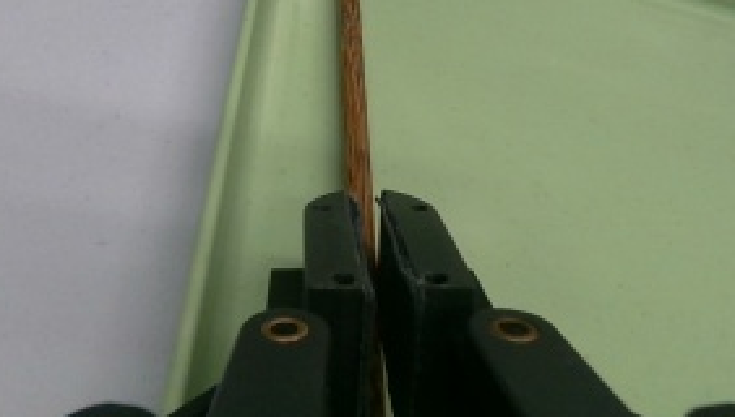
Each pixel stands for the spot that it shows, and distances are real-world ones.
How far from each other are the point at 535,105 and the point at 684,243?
0.179ft

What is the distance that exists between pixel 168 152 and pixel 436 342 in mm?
77

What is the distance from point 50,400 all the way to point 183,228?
40mm

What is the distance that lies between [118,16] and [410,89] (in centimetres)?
8.1

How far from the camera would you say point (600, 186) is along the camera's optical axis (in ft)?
0.527

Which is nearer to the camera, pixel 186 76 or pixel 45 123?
pixel 45 123

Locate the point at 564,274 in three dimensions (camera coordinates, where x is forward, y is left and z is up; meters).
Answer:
(0.136, -0.045, -0.015)

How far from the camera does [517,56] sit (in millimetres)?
188

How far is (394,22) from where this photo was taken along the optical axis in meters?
0.177

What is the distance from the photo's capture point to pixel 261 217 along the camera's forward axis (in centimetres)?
11.7

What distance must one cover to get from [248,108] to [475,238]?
61mm

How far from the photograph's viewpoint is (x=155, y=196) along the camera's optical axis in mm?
113

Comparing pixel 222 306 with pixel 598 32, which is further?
pixel 598 32

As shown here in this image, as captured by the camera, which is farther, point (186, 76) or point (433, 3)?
point (433, 3)

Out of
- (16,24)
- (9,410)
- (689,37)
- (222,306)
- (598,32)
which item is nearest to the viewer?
(9,410)

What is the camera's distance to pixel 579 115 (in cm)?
17.8

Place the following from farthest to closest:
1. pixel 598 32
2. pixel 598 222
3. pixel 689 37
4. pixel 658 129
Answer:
1. pixel 689 37
2. pixel 598 32
3. pixel 658 129
4. pixel 598 222

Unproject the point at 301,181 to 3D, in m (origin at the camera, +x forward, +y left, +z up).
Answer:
(0.126, 0.015, 0.006)

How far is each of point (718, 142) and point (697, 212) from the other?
0.041 m

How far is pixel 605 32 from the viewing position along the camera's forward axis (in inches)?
8.54

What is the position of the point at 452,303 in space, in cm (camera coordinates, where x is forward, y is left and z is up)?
(7.2, -1.0, -1.2)

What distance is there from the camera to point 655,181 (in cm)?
17.1

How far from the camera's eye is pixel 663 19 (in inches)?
9.43
